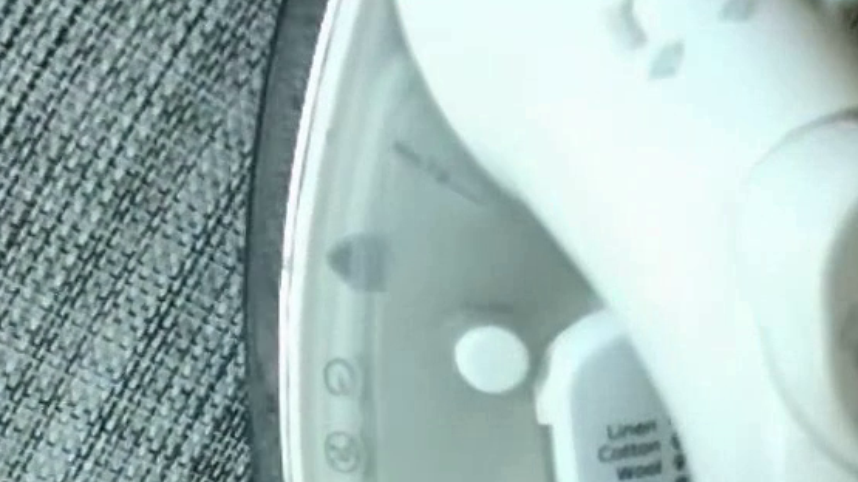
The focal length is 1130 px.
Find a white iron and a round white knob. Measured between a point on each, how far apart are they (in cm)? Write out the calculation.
White iron: at (625, 181), depth ≈ 12.8 cm
Round white knob: at (495, 359), depth ≈ 17.5 cm
Gap in the image plane ≈ 2.6 cm
Depth gap = 17.5 − 12.8 = 4.7 cm
Distance = √(gap in the image plane² + depth gap²) = √(2.6² + 4.7²) = 5.4 cm
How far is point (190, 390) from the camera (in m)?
0.202
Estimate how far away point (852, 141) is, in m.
0.113
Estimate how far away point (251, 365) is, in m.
0.203
